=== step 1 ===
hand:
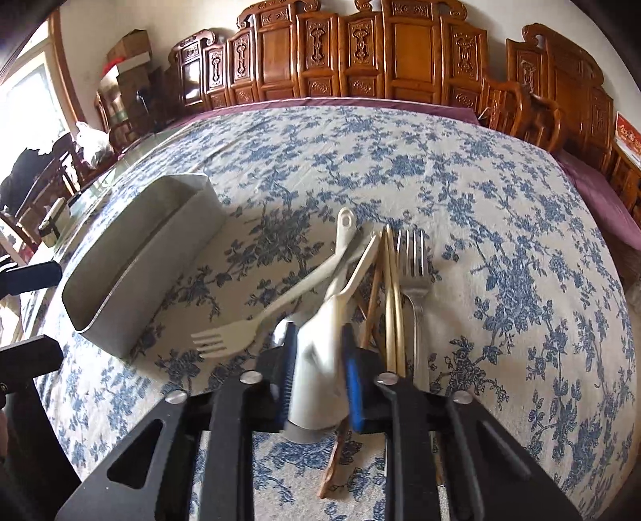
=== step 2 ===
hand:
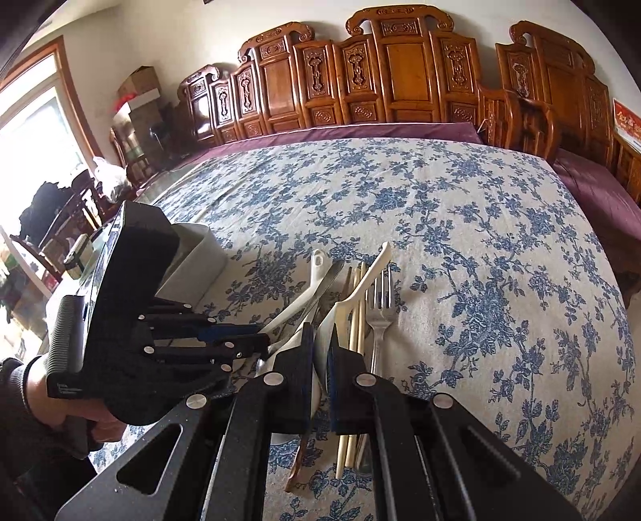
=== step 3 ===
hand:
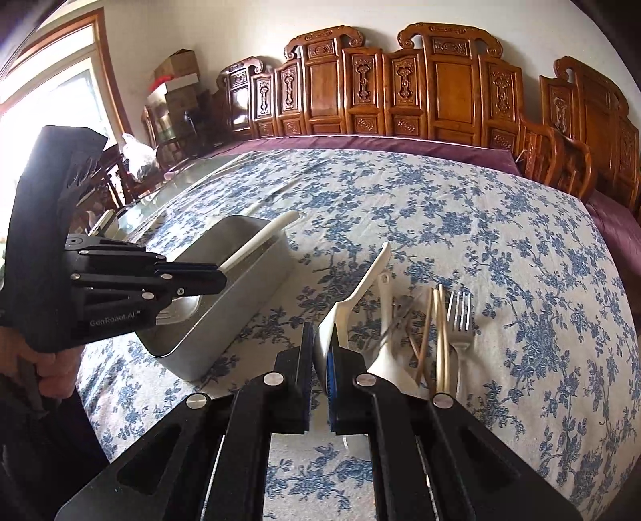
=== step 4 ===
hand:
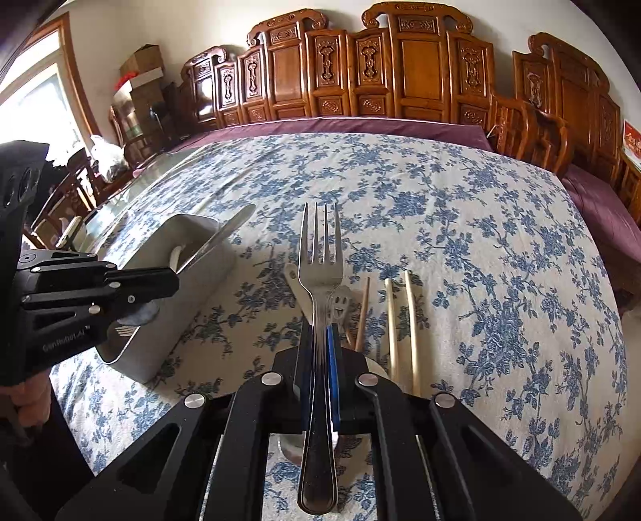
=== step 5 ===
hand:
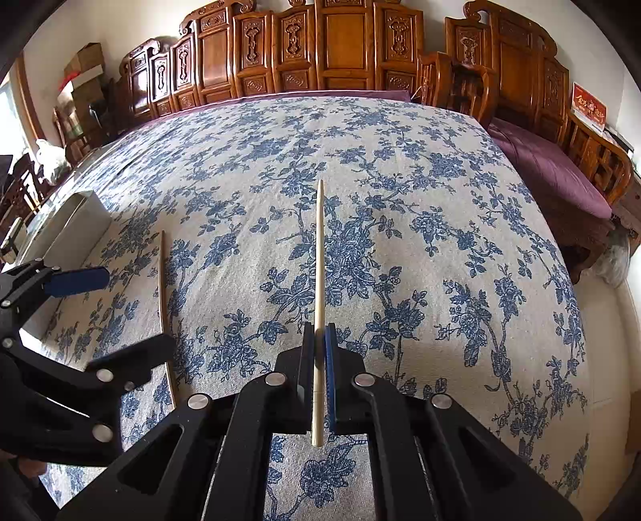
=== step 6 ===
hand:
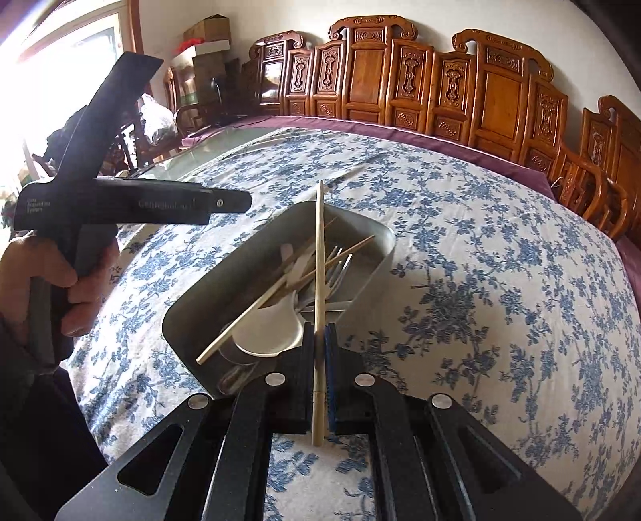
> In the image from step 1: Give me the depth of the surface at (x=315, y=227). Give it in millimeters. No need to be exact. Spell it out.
two hundred thirty-six millimetres
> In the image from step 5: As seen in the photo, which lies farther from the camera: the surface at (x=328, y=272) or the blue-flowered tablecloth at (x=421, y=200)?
the blue-flowered tablecloth at (x=421, y=200)
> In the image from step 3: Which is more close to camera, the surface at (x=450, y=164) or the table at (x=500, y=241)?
the table at (x=500, y=241)
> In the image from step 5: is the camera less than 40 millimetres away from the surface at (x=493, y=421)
no
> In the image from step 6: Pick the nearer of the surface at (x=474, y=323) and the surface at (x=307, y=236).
the surface at (x=474, y=323)
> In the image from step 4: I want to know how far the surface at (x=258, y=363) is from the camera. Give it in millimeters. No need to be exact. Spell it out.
two hundred three millimetres
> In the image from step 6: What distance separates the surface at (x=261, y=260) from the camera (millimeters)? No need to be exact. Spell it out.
two hundred fifty-five millimetres
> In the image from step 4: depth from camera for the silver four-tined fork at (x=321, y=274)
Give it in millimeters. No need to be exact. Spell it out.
one hundred forty-seven millimetres
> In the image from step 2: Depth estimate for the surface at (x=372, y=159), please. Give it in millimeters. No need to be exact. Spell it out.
four hundred thirty-six millimetres
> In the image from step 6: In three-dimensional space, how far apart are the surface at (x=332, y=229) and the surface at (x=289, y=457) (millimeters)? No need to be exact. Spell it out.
two hundred thirty millimetres
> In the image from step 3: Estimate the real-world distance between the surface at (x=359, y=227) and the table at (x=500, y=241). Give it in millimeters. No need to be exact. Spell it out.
two hundred thirteen millimetres
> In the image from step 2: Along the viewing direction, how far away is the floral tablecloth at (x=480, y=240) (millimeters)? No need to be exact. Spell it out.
two hundred forty millimetres
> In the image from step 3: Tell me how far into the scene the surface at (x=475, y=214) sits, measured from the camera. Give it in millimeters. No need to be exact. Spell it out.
three hundred thirty-one millimetres
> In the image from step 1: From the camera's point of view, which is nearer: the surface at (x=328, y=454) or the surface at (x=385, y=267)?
the surface at (x=328, y=454)
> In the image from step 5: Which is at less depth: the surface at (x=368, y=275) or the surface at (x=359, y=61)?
the surface at (x=368, y=275)
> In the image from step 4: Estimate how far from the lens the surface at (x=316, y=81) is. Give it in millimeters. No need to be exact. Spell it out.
nine hundred ninety-two millimetres
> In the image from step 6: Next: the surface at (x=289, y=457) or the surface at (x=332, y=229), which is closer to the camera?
the surface at (x=289, y=457)
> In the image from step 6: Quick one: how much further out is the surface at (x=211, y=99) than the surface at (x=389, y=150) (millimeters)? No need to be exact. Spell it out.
eight hundred thirty-eight millimetres
